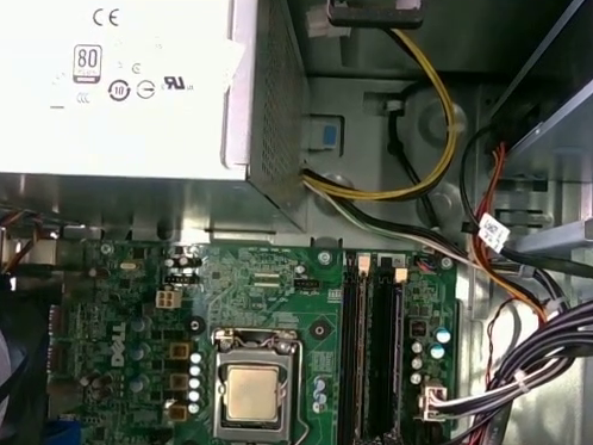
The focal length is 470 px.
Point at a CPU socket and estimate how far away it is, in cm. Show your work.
Position in the image: (257, 369)
Edges: (254, 442), (258, 329)
Span in the image = √((258 - 254)² + (442 - 329)²) = 113 px
Real span ≈ 6.6 cm
Distance from the camera = focal length × real span / span in the image = 470 × 6.6 / 113 = 27.5 cm
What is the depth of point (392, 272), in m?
0.275
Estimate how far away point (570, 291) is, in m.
0.243
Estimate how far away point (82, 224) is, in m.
0.288
